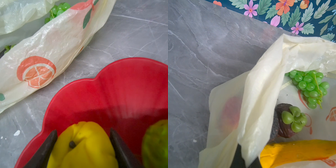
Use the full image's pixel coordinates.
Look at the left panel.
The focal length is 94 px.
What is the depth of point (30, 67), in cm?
12.5
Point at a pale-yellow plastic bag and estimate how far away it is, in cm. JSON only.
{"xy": [44, 43], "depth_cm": 11.2}
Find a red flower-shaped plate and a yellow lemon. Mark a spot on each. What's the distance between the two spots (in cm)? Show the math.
Red flower-shaped plate: at (116, 87), depth ≈ 12.7 cm
Yellow lemon: at (87, 148), depth ≈ 7.0 cm
Difference in the image plane ≈ 5.8 cm
Depth difference = 12.7 − 7.0 = 5.7 cm
Distance = √(difference in the image plane² + depth difference²) = √(5.8² + 5.7²) = 8.1 cm
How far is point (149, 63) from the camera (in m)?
0.112
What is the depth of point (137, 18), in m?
0.211
